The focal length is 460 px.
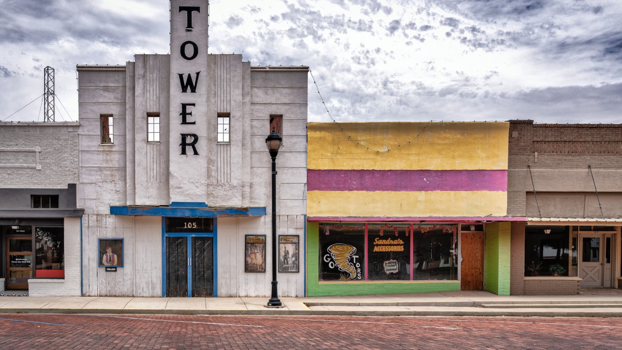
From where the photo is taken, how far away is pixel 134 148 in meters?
15.2

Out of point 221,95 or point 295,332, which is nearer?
point 295,332

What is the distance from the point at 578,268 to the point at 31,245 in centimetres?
1949

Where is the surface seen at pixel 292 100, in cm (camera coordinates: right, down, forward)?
(-63, -252, 1559)

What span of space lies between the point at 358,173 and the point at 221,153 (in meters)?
4.71

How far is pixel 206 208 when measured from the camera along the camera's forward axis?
14.6 metres

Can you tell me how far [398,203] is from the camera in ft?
52.7

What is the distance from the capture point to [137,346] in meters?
8.78

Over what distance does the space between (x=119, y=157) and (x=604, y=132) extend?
16.8 m

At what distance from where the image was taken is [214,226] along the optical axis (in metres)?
15.3

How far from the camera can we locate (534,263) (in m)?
16.8

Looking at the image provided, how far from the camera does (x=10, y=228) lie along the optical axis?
1550 centimetres

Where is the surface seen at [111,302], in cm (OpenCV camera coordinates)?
(-597, 380, 1388)

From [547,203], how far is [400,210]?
211 inches

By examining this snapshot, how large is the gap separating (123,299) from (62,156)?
16.6 feet

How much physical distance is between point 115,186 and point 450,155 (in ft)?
37.3

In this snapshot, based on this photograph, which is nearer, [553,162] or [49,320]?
[49,320]

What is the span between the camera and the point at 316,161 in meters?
15.8

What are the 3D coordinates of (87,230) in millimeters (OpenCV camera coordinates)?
(-7276, 1799, 15094)

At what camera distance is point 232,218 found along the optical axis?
1536cm
